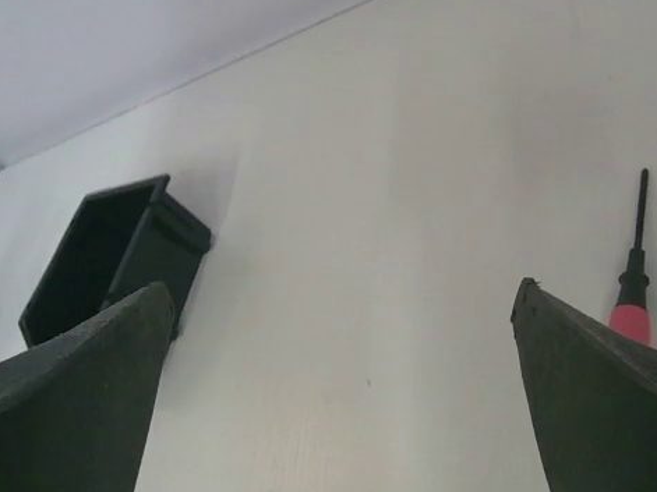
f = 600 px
> From the viewpoint of this shot, is the point at (469, 389) under 40 cm away?
Yes.
> Can you see whether the point at (29, 268) or the screwdriver is farther from the camera?
point at (29, 268)
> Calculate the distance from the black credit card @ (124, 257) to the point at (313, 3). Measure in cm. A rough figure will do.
Not in view.
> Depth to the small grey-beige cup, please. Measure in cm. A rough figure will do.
No small grey-beige cup in view.
